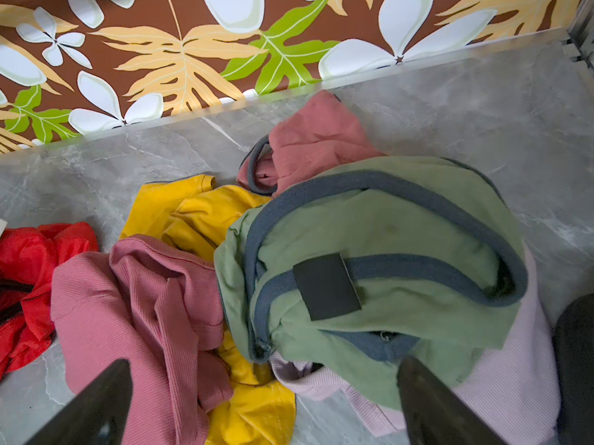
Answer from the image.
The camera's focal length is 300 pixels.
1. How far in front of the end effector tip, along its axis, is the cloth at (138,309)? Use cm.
12.4 cm.
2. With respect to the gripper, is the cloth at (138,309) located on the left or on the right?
Left.
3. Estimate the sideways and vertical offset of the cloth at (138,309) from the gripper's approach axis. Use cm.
Left by 9.8 cm and down by 9.7 cm.
